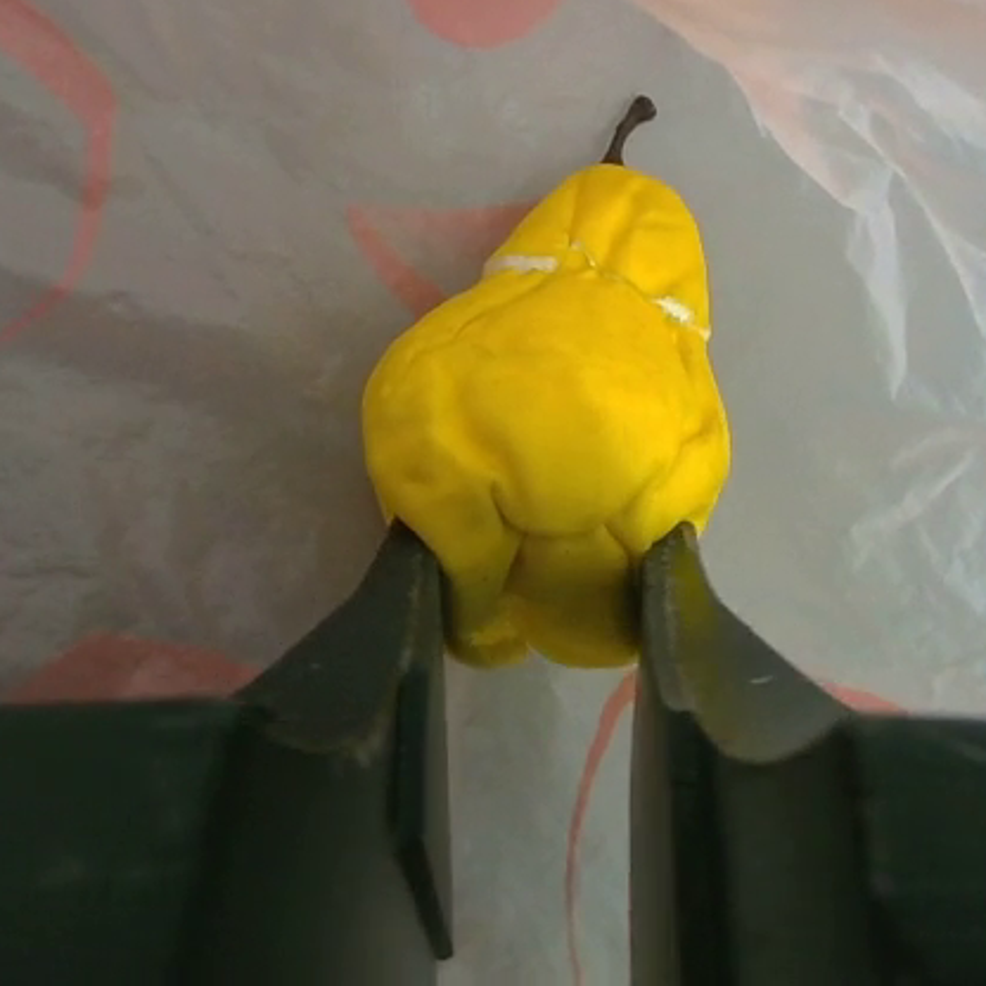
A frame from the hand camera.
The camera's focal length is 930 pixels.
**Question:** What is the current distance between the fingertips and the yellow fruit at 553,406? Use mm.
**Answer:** ~39 mm.

